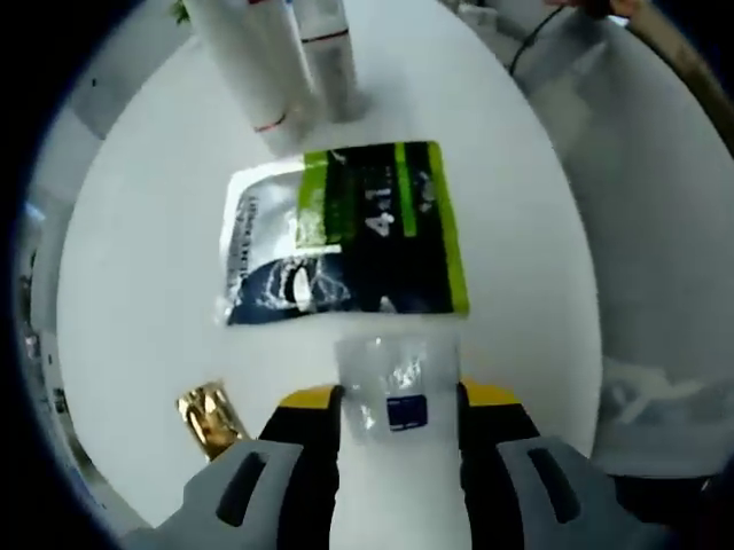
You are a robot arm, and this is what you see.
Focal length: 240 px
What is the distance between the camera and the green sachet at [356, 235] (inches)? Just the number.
5.4
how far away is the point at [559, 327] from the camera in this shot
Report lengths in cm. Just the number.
13.2
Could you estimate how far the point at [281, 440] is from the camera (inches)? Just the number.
2.4
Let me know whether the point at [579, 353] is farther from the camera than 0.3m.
No
